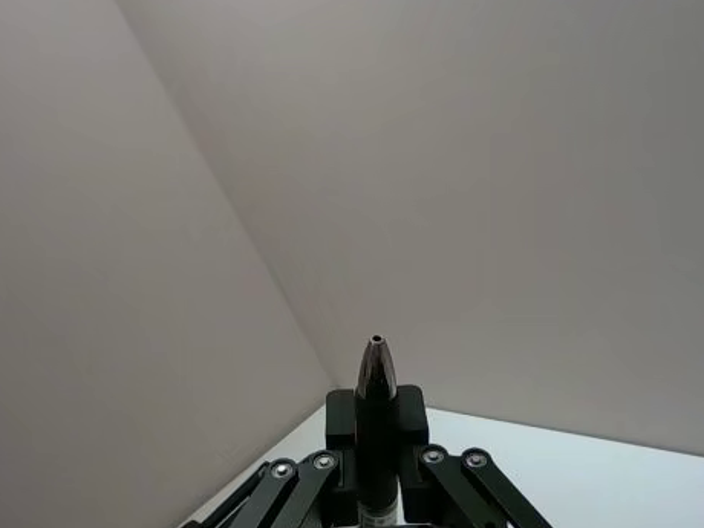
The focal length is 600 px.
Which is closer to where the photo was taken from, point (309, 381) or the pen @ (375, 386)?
The pen @ (375, 386).
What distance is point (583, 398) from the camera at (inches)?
23 inches.
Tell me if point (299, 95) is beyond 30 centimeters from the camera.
Yes.
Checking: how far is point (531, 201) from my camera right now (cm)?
49 centimeters.
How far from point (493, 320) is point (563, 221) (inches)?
7 inches.
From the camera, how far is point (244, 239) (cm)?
97 centimeters.
